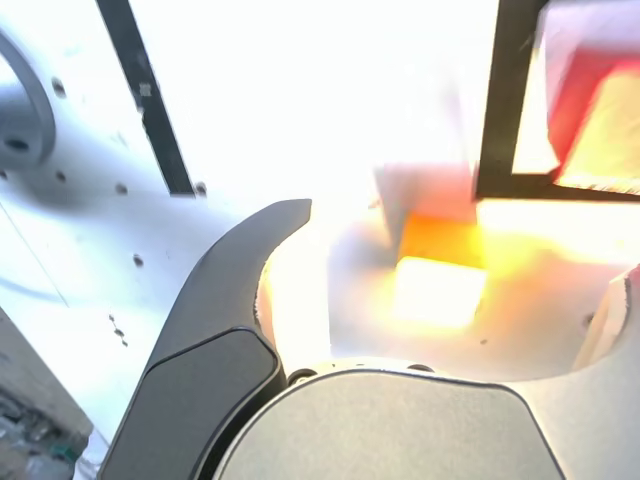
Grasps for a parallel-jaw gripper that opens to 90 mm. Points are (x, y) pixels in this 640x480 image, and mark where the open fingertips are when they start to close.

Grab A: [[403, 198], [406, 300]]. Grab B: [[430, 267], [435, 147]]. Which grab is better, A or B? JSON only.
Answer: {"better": "A", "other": "finger_hits_object"}

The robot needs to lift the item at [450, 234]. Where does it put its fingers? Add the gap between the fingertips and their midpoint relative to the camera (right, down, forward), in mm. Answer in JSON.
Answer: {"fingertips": [[381, 249], [498, 267]], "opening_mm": 62, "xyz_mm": [66, 9, 212]}

